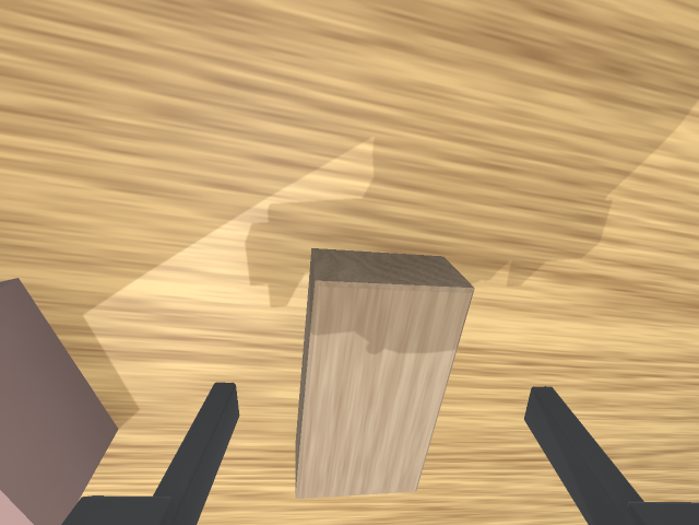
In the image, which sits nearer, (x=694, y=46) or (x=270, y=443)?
(x=694, y=46)

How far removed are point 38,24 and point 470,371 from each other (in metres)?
0.19

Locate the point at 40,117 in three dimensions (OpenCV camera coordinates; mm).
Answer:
(-86, -40, 97)

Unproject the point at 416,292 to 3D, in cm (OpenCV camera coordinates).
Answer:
(2.0, 0.9, 10.4)

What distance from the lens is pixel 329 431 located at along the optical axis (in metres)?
0.12

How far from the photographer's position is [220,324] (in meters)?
0.13

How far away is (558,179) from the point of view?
0.13m

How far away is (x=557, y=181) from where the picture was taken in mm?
126

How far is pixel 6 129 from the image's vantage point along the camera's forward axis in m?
0.10

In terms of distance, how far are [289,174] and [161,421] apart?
116 millimetres

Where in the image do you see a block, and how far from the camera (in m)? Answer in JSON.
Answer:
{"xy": [374, 369], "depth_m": 0.113}

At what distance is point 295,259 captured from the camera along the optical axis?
0.409 ft

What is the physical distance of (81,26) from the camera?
9.1 centimetres

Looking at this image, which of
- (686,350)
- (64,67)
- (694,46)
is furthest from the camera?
(686,350)

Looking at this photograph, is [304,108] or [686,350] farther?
[686,350]

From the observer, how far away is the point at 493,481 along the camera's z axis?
193 millimetres

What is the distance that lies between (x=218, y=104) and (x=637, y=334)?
0.20 metres

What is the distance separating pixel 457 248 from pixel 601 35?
7.9 centimetres
